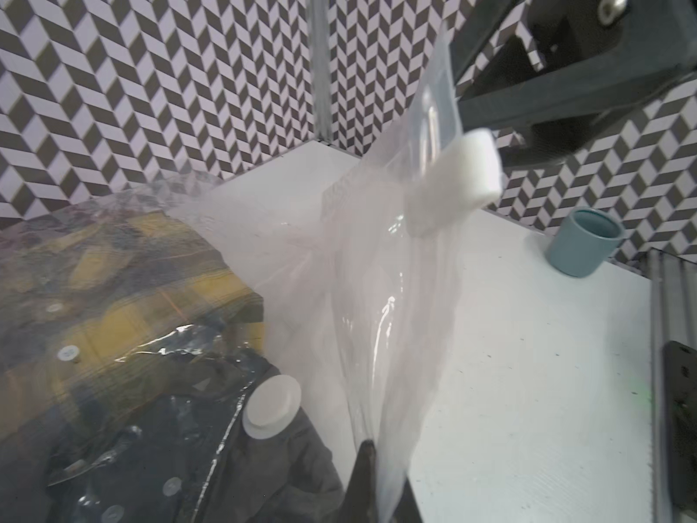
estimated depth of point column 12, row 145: 15 in
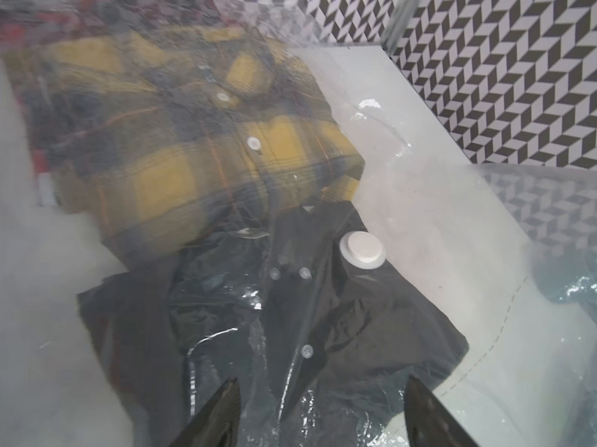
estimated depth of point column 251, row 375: 8 in
